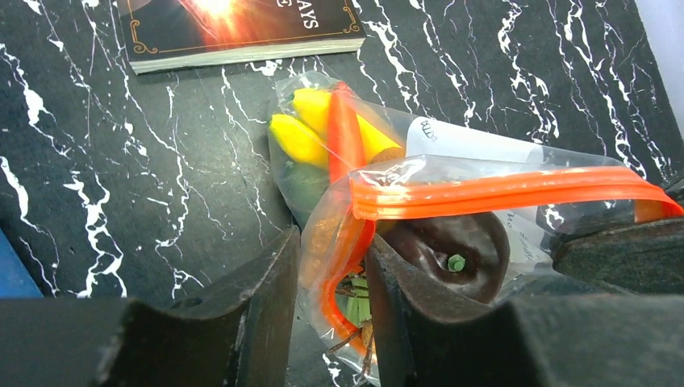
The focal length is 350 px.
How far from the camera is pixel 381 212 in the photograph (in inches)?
4.36

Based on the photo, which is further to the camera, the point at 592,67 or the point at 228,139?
the point at 592,67

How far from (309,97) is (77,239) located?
8.52 inches

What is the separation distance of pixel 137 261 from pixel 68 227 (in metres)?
0.058

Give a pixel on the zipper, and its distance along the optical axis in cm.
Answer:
(500, 193), 10.4 cm

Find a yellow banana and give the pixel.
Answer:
(299,137)

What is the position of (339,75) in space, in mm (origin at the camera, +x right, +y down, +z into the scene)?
(4, -121, 348)

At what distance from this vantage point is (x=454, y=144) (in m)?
0.147

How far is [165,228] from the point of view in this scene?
295 millimetres

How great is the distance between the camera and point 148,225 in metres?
0.291

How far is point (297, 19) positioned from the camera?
321mm

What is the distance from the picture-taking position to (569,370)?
0.096ft

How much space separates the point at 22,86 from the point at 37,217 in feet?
0.337

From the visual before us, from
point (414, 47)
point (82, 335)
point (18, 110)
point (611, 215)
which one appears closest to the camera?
point (82, 335)

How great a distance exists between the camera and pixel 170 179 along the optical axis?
29.8cm

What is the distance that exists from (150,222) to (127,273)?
0.045 meters

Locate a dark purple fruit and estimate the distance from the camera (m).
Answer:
[452,243], 0.142 m

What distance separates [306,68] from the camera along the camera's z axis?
1.109ft

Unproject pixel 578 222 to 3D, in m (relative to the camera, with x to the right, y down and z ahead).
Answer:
(0.082, 0.009, 0.117)

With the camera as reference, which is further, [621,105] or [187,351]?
[621,105]
